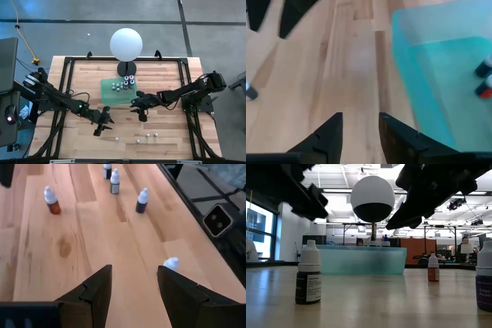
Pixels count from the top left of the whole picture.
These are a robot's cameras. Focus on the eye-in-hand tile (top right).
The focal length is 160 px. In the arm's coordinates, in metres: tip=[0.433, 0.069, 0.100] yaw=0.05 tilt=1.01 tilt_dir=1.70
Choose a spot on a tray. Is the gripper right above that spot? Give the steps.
Tray: pixel (444, 75)
Where the gripper would land: (367, 159)
Gap right in the image ≈ 0.126 m
Gap up in the image ≈ 0.116 m
Image right, in the arm's axes = (cos(yaw), sin(yaw)) = (cos(0.05), sin(0.05)) = (0.999, 0.050)
Image up, in the arm's axes = (-sin(yaw), cos(yaw)) = (-0.050, 0.999)
Move = gap right * image right + gap up * image up = 0.126 * (0.999, 0.050) + 0.116 * (-0.050, 0.999) = (0.120, 0.122) m
Goal = tip + move = (0.433, 0.069) + (0.120, 0.122) = (0.553, 0.191) m
Distance to move = sqrt(0.120^2 + 0.122^2) = 0.171 m
Lined up (within 0.02 m)? 0.171 >= 0.02, so no
